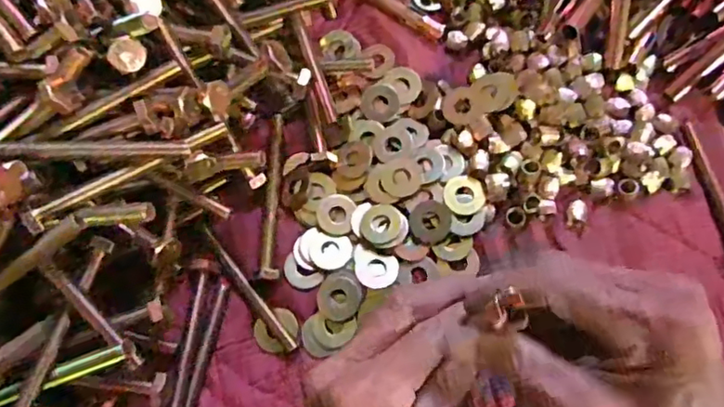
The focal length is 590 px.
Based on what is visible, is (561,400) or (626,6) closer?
(561,400)

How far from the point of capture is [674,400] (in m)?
0.210

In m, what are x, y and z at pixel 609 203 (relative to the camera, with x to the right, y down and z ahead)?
(0.147, 0.000, 0.344)

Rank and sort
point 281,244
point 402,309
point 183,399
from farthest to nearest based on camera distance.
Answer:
point 281,244, point 183,399, point 402,309

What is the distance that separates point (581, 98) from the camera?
1.165ft

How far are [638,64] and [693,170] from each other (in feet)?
0.253

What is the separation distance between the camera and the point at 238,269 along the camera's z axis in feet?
1.123

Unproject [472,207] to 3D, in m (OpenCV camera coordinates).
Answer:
(0.065, 0.003, 0.343)

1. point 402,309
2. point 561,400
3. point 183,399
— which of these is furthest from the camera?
point 183,399

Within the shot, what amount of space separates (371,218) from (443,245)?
0.147ft

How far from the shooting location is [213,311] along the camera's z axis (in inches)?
13.12

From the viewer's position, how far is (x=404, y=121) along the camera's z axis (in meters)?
0.363

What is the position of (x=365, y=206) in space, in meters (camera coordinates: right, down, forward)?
(0.002, 0.002, 0.347)

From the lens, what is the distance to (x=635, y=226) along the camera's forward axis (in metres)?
0.342

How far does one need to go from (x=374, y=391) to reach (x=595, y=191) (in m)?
0.193

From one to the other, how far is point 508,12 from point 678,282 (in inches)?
8.55

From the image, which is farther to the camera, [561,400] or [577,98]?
[577,98]

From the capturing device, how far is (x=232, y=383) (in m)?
0.324

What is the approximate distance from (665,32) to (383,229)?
221 mm

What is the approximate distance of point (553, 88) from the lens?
13.90 inches

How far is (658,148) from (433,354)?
202 mm

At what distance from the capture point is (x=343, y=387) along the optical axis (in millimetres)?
239
